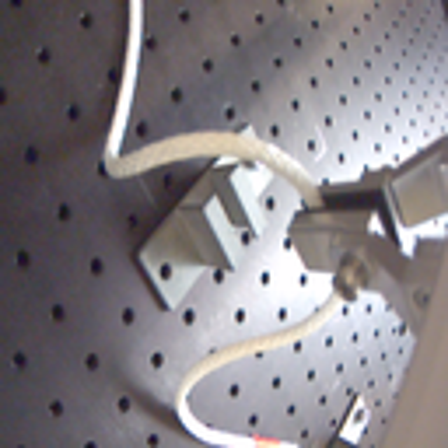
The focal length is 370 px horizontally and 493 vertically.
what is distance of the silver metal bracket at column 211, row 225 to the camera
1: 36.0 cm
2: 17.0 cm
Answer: 2: 17.0 cm
